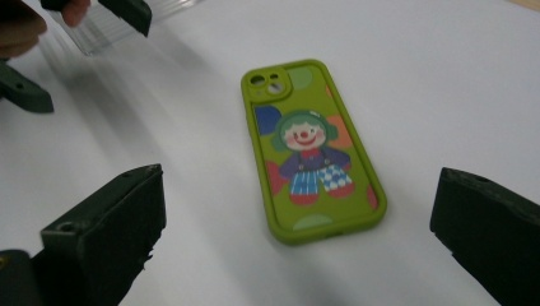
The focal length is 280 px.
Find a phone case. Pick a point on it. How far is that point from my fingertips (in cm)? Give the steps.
Where the fingertips would meet: at (291, 174), depth ≈ 11.2 cm
Phone case: at (322, 193), depth ≈ 17.6 cm
Forward = object depth - fingertip depth = 17.6 - 11.2 = 6.4 cm
Right of the fingertips ≈ 2.5 cm
Down from the fingertips ≈ 1.7 cm
Total distance = sqrt(forward^2 + right^2 + down^2) = sqrt(6.4^2 + 2.5^2 + 1.7^2) = 7.1 cm
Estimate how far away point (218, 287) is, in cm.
16.1
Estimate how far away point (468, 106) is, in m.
0.213
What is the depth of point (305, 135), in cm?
20.0
